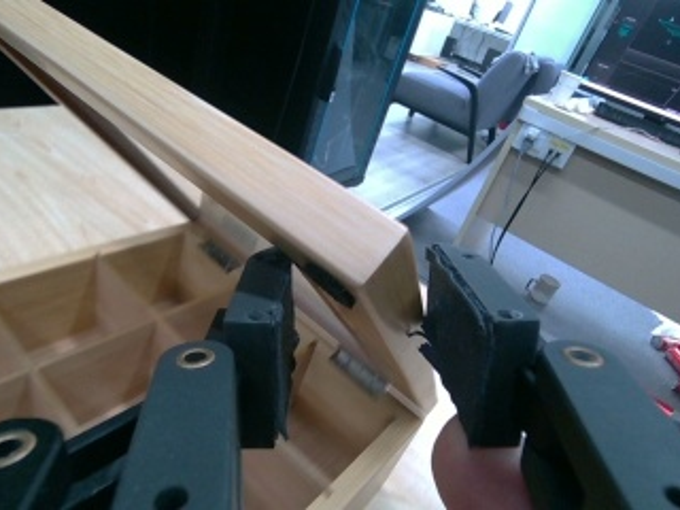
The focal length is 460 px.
Tell me the distance from the camera to the spot at (508,117).
Answer:
~3.42 m
Find the box. Give the pixel, then the depth in m.
Answer:
(35,341), 0.28 m
The spot at (426,137) — depth?
Answer:
~3.46 m
